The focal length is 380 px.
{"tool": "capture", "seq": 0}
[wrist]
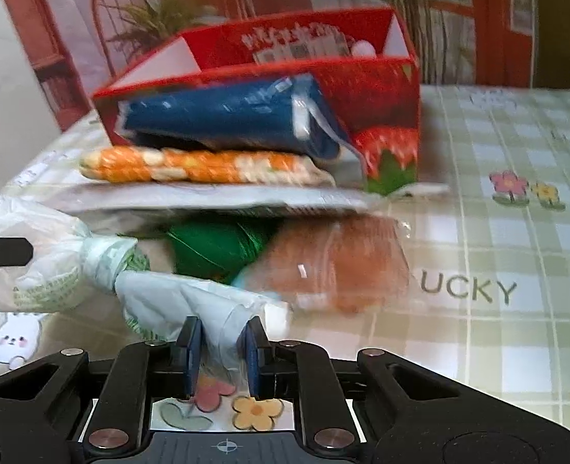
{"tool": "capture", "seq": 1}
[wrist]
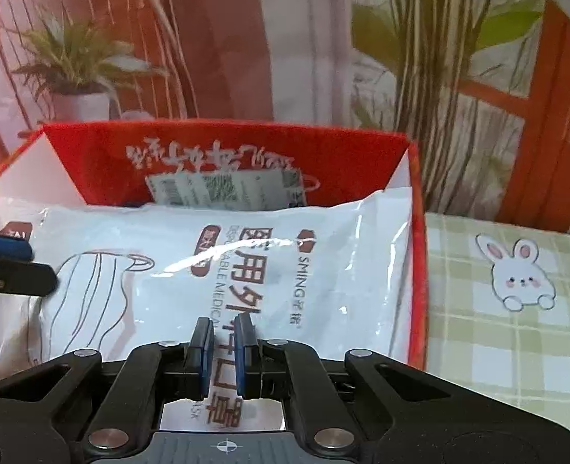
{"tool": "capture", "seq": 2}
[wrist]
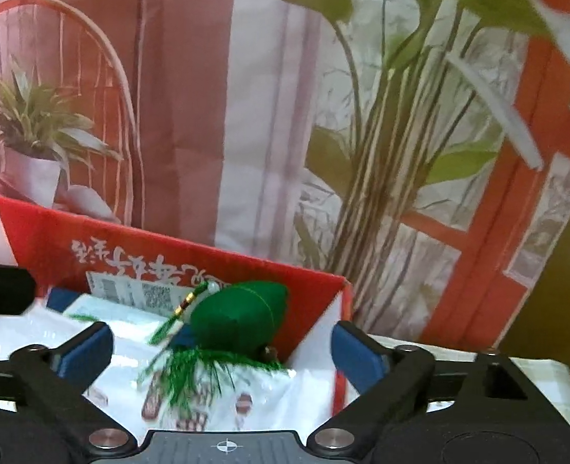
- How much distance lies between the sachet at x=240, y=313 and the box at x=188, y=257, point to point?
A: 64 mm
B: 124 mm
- A
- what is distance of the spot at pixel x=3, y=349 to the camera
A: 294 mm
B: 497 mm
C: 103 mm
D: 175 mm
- D
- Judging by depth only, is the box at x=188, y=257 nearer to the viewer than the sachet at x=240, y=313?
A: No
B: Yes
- A
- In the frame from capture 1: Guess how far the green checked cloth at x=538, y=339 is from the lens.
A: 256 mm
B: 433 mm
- A
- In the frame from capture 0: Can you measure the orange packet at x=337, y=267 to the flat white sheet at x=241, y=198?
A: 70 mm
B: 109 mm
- A
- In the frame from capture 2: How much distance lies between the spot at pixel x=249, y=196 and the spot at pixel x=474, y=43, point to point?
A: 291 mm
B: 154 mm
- A
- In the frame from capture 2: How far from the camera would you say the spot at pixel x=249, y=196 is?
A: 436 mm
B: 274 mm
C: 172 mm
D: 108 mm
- A
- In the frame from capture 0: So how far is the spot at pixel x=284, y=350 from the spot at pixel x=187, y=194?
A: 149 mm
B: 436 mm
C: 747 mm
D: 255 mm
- A
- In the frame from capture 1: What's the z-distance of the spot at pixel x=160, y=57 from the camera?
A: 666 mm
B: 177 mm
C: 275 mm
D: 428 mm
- D
